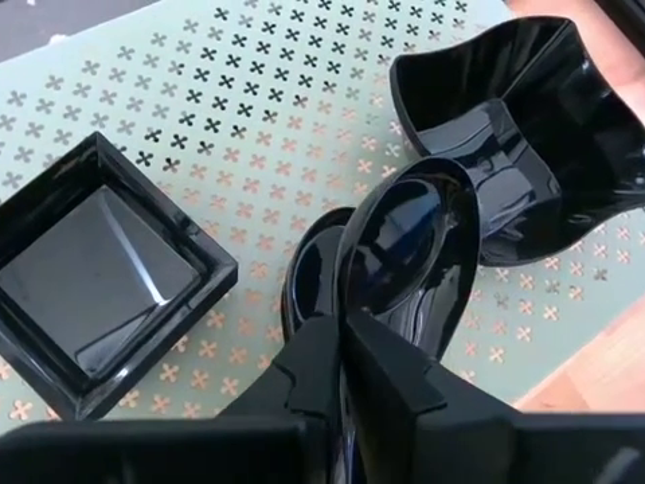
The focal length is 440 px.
The black square plate at (x=78, y=303) has a depth from the camera of 13.3 centimeters.
Taking depth into account, the black square plate at (x=78, y=303) and the wavy-edged plate at (x=534, y=128) are 19.8 centimeters apart.
In the depth comparison of the wavy-edged plate at (x=534, y=128) and the spot at pixel (x=196, y=366), the closer one is the spot at pixel (x=196, y=366).
Weighing the spot at pixel (x=362, y=180) against the spot at pixel (x=98, y=136) for camera distance, the nearer is the spot at pixel (x=98, y=136).
Measured in 3D, the distance from the pale green perforated stand at (x=24, y=162) to the spot at pixel (x=98, y=136) is 5.6 centimeters.
Ranking the spot at pixel (x=577, y=250) and the spot at pixel (x=24, y=96) by depth, the farther comes out as the spot at pixel (x=577, y=250).
